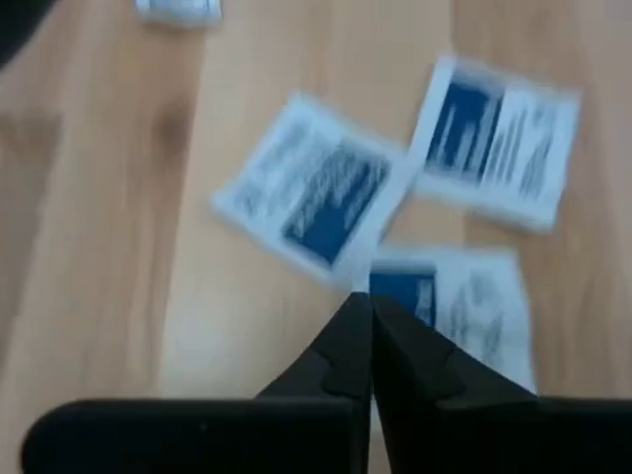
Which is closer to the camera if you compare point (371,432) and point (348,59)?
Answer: Point (371,432)
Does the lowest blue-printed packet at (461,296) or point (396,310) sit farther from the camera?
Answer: The lowest blue-printed packet at (461,296)
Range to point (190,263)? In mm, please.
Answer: Approximately 126 millimetres
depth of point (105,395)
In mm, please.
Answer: Approximately 117 millimetres
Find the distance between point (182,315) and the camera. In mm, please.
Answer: Approximately 122 millimetres
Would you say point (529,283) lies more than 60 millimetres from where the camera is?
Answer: Yes
